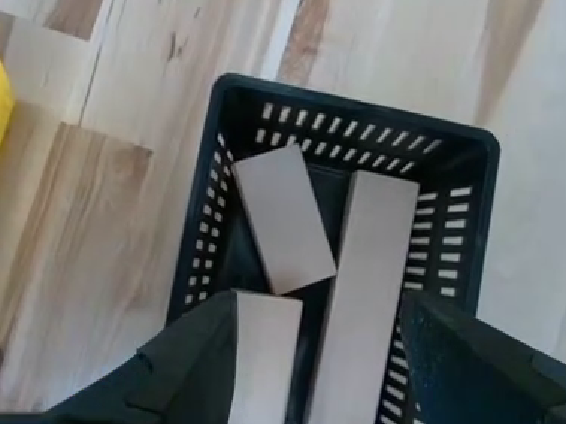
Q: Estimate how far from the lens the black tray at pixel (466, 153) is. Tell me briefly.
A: Along the camera's viewing axis, the black tray at pixel (466, 153) is 19.6 centimeters out.
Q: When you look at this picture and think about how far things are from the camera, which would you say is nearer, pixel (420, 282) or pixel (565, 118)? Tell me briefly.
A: Between pixel (420, 282) and pixel (565, 118), the one more in the foreground is pixel (420, 282).
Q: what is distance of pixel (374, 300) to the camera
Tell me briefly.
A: Relative to the camera, pixel (374, 300) sits at a depth of 21.6 centimeters.
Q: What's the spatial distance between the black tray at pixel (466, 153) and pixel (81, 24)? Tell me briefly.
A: A string stretched from the black tray at pixel (466, 153) to pixel (81, 24) would measure 18.2 centimeters.
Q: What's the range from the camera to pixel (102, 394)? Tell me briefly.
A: Seen from the camera, pixel (102, 394) lies at a depth of 6.1 centimeters.
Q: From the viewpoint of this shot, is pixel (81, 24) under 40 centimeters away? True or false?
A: true
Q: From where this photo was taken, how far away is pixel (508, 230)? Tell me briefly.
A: In camera coordinates, pixel (508, 230) has a depth of 24.6 centimeters.
